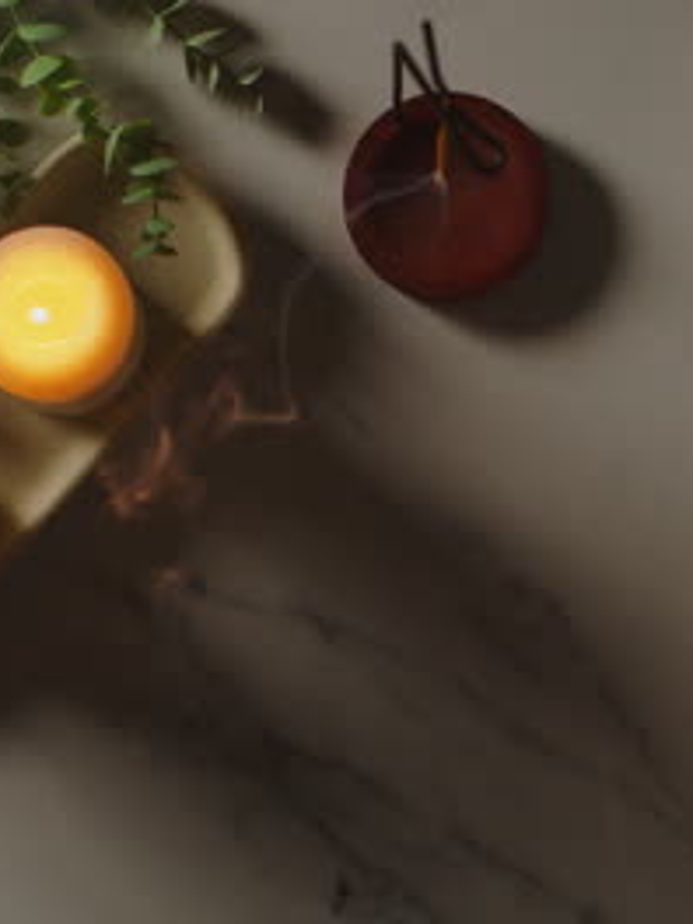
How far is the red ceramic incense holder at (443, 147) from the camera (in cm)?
63.7
